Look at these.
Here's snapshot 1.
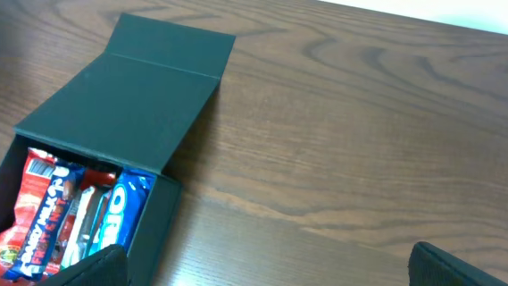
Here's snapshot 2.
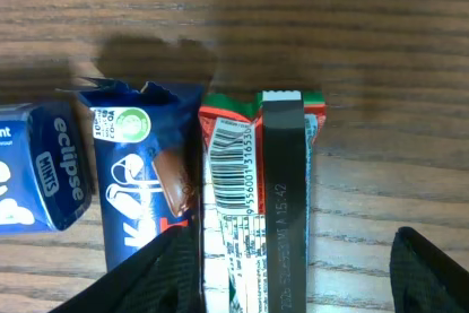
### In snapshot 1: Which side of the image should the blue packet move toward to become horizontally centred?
right

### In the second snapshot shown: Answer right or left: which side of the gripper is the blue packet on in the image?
left

